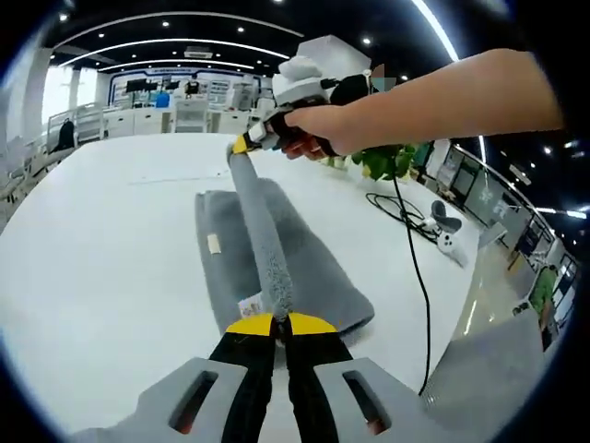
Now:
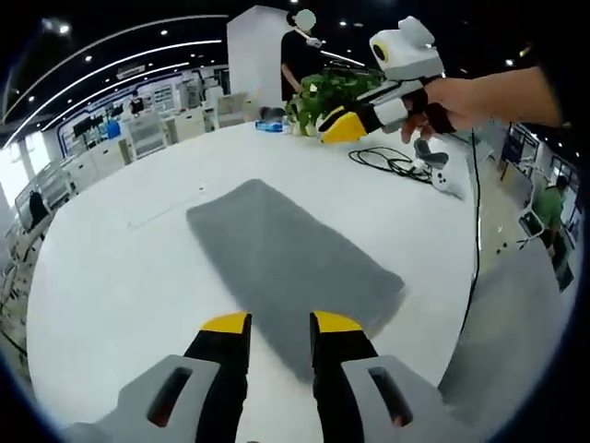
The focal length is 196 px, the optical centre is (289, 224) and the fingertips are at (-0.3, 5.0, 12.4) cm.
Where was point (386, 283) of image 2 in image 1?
[354, 306]
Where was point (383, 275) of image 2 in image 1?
[354, 294]
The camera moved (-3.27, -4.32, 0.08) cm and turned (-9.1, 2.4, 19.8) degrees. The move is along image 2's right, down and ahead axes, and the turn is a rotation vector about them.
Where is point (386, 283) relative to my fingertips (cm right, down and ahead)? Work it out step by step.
Same point in image 1: (354, 306)
Lens distortion: too large to triangulate
Depth ~ 22.3 cm
Right of the camera ~ 12.6 cm
Down from the camera ~ 7.6 cm
From the fingertips = (right, down, depth) - fingertips = (12.6, 7.6, 22.3) - (-0.3, 5.0, 12.4) = (12.9, 2.6, 9.9) cm
Would closing now pinch that exact spot? no
